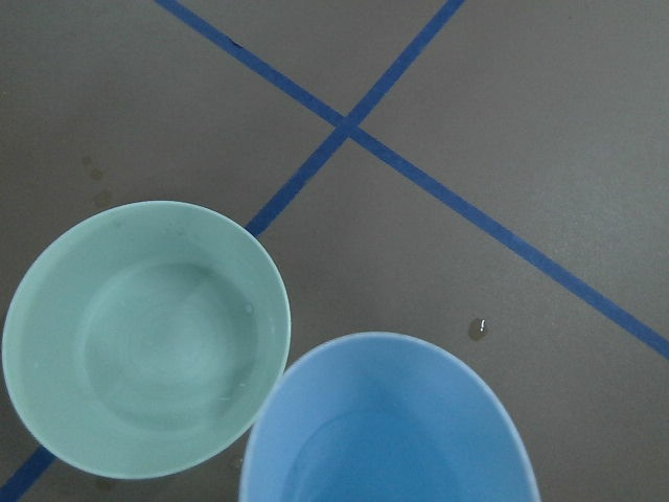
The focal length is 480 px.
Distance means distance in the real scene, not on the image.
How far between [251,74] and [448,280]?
181 mm

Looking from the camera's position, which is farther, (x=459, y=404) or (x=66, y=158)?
(x=66, y=158)

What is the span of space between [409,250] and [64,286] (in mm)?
180

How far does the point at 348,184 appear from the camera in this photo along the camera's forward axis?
0.29 meters

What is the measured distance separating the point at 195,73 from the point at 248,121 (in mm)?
49

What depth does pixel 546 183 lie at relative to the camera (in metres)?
0.30

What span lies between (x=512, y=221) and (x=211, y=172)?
7.24 inches

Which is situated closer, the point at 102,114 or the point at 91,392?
the point at 91,392

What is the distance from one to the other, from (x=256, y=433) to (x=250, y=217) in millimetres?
177

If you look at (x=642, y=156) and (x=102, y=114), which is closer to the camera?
(x=102, y=114)

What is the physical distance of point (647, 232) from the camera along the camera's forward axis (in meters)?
0.30

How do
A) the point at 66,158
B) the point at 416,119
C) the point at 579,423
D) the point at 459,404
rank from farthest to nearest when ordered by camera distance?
1. the point at 416,119
2. the point at 66,158
3. the point at 579,423
4. the point at 459,404

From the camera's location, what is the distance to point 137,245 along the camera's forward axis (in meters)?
0.24

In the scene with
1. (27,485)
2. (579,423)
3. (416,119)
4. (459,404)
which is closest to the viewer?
(459,404)

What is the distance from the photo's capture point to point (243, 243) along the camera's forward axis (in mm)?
230

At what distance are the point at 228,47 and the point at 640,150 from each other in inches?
11.09

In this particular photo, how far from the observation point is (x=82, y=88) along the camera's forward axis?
298 millimetres

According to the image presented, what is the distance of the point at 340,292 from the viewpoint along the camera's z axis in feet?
0.88

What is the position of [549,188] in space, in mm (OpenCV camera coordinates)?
(135, -38, 304)

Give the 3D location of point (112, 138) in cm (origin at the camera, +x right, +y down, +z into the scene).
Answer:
(-13.3, -6.6, 28.8)

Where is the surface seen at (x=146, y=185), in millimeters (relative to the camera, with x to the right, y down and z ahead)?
(-109, -37, 280)

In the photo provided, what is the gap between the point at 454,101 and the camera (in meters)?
0.32

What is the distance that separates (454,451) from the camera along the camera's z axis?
150 mm
